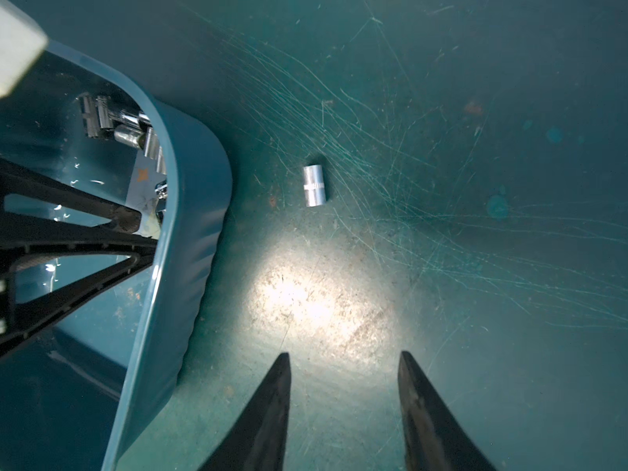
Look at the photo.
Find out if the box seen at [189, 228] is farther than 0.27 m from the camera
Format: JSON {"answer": false}
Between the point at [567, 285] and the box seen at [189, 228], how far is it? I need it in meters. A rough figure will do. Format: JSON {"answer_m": 0.21}
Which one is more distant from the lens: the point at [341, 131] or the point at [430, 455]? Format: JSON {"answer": "point at [341, 131]"}
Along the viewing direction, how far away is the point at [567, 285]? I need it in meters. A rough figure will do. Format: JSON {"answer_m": 0.14}
